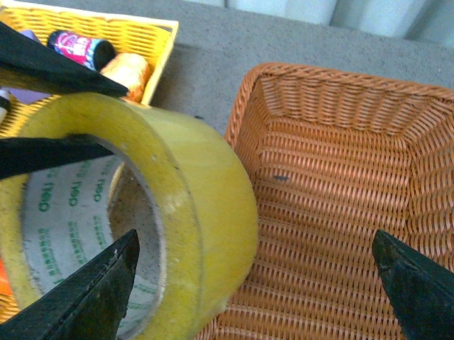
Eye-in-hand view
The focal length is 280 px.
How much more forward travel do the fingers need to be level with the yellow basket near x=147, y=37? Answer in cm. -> ~33.5cm
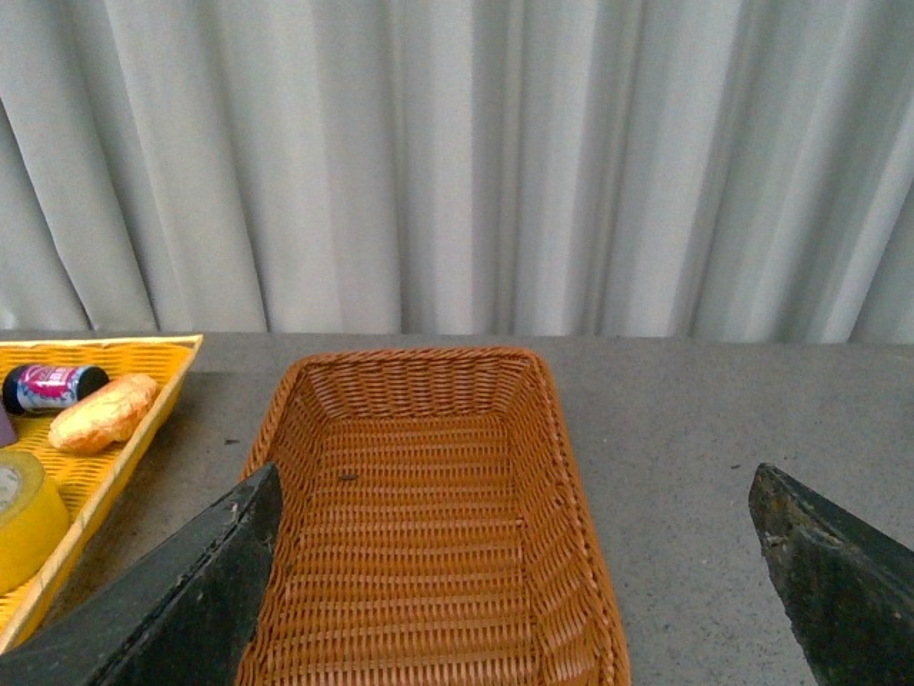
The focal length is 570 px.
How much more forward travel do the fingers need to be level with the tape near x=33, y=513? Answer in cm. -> ~20.8cm
